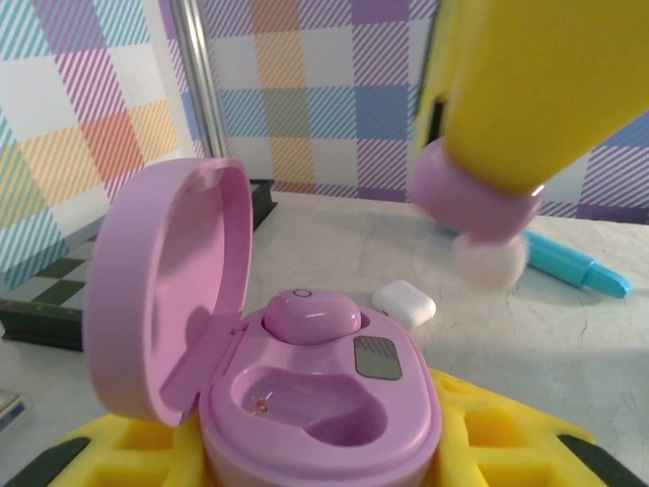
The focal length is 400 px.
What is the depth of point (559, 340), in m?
0.347
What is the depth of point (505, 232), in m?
0.060
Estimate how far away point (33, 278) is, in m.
0.439
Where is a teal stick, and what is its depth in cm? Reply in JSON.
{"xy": [568, 267], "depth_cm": 40.2}
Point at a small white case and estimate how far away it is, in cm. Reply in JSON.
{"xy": [404, 302], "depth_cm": 37.6}
